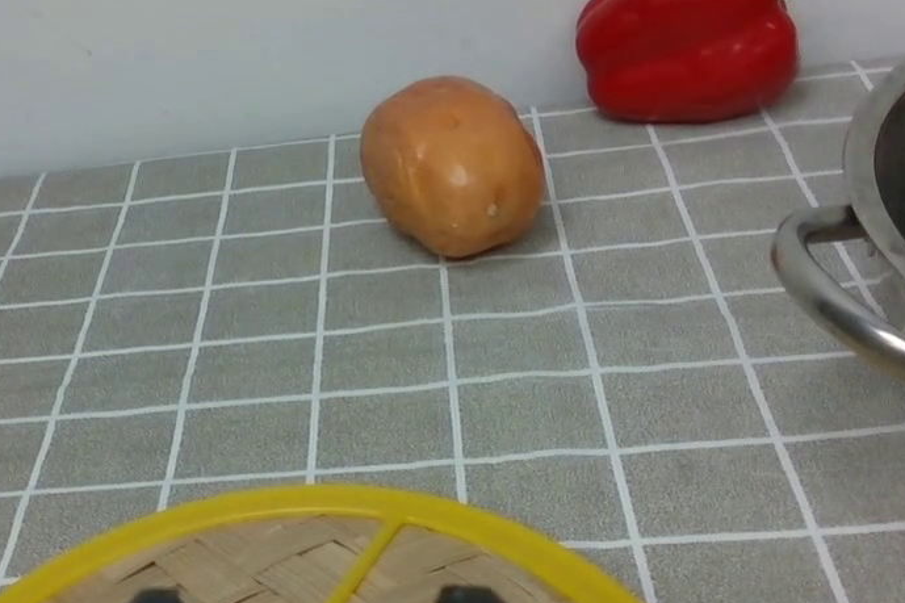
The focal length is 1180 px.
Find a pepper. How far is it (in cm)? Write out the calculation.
Position in the image: (686, 47)
Endpoints: (577, 22), (795, 28)
Size in pixels = √((795 − 577)² + (28 − 22)²) = 218 px
Physical size ≈ 8.5 cm
Depth = focal length × physical size / size in pixels = 1180 × 8.5 / 218 = 46.0 cm
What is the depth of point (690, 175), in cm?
47.4
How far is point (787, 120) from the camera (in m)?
0.497
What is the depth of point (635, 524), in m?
0.335
